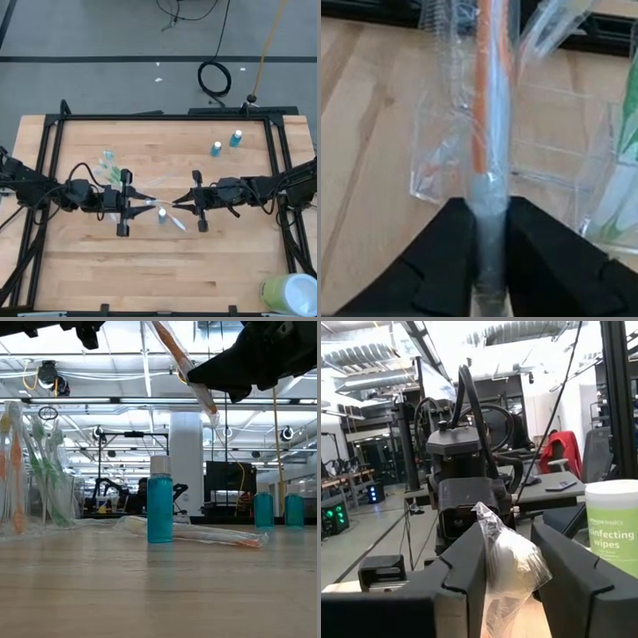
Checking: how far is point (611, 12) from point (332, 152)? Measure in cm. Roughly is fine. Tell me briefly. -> roughly 44 centimetres
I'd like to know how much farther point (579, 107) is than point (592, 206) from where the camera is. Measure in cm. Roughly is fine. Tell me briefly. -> By about 14 centimetres.
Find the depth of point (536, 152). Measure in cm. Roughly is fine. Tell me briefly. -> About 41 centimetres from the camera.
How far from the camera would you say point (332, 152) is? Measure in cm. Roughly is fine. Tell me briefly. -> About 37 centimetres.
